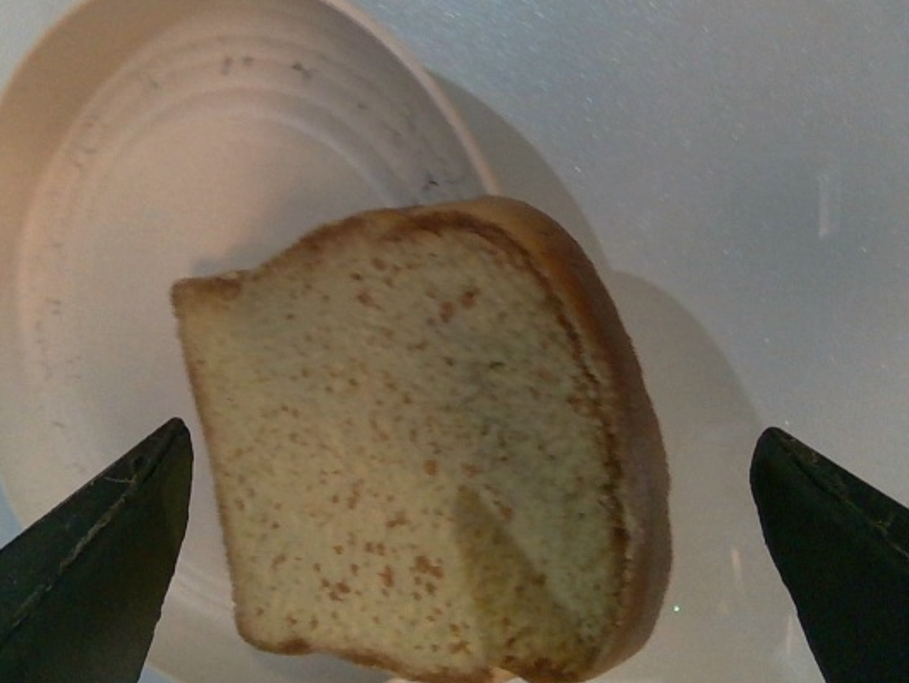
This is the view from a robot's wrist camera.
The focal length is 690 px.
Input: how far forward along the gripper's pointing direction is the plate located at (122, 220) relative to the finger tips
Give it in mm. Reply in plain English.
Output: Projected onto the approach axis, the distance from the fingertips to the plate located at (122, 220) comes to 139 mm.
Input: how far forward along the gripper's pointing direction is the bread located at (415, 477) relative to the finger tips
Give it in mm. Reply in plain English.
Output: Projected onto the approach axis, the distance from the fingertips to the bread located at (415, 477) comes to 31 mm.
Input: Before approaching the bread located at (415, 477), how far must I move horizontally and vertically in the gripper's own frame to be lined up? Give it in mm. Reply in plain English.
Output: Aligning the claw with the bread located at (415, 477) in the gripper's own frame takes 8 mm left and 37 mm down.
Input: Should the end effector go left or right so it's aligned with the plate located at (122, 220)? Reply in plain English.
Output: Measured against the claw, the plate located at (122, 220) lies left.
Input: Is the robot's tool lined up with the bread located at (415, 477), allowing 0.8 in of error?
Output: No
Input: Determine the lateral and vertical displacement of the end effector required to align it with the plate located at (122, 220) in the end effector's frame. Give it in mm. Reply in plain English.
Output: The alignment correction needed for the plate located at (122, 220) in the gripper's own frame is 109 mm left and 25 mm down.
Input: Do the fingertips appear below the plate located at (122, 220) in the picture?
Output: Yes.
